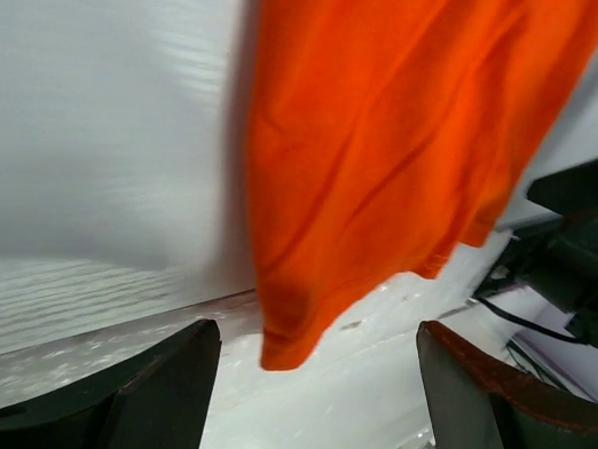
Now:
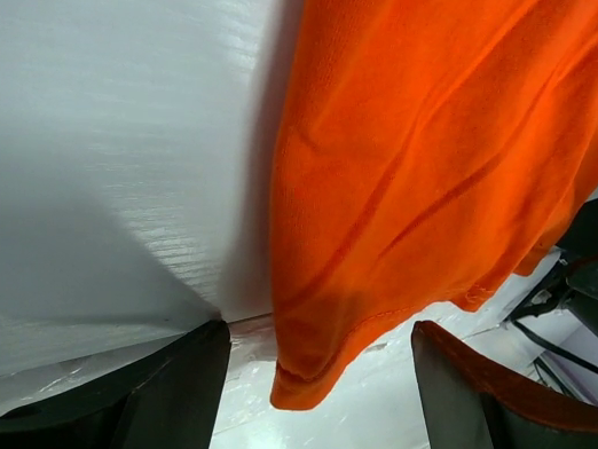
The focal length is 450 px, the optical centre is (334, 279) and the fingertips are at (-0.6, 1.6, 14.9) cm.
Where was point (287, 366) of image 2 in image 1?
[272, 328]
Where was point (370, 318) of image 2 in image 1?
[341, 287]
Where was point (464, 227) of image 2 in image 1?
[413, 197]
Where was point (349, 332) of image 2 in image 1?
[324, 299]
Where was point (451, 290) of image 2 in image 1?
[410, 258]
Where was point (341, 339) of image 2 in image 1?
[317, 304]
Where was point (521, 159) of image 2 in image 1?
[454, 135]
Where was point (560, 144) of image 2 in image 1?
[485, 120]
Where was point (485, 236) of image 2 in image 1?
[432, 205]
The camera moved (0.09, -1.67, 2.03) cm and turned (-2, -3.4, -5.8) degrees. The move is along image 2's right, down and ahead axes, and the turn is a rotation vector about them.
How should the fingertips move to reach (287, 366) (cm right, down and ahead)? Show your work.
In image 1: (272, 328)
Lens distortion: small
Without the rotation = (272, 328) rotated by (2, 3.4, 5.8) degrees = (295, 307)
Disparity in y = 307 - 366 = -59 px
Pixels from centre = 307 - 279 = 28 px
Depth = (focal length * move down - pixels from centre * move ahead) / disparity = (450 * (-1.67) - 28 * 2.03) / (-59) = (-751.5 - 56.84) / (-59) = -808.34 / (-59) = 13.7 cm
Right of the camera = (x - centre x) * depth / focal length = (287 - 334) * 13.7 / 450 = -1.4 cm
Down from the camera = (y - centre y) * depth / focal length = (366 - 279) * 13.7 / 450 = 2.6 cm
Offset = (right, down, depth) - fingertips = (-1.4, 2.6, 13.7) - (-0.6, 1.6, 14.9) = (-0.8, 1.0, -1.2) cm
Is that point where the fingertips would close? yes
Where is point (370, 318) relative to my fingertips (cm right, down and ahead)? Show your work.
In image 1: (341, 287)
Lens distortion: small
Without the rotation = (341, 287) rotated by (2, 3.4, 5.8) degrees = (368, 273)
Disparity in y = 273 - 318 = -45 px
Pixels from centre = 273 - 279 = -6 px
Depth = (focal length * move down - pixels from centre * move ahead) / disparity = (450 * (-1.67) - (-6) * 2.03) / (-45) = (-751.5 - (-12.18)) / (-45) = -739.32 / (-45) = 16.4 cm
Right of the camera = (x - centre x) * depth / focal length = (370 - 334) * 16.4 / 450 = 1.3 cm
Down from the camera = (y - centre y) * depth / focal length = (318 - 279) * 16.4 / 450 = 1.4 cm
Offset = (right, down, depth) - fingertips = (1.3, 1.4, 16.4) - (-0.6, 1.6, 14.9) = (1.9, -0.2, 1.5) cm
Is that point where the fingertips would close? maybe
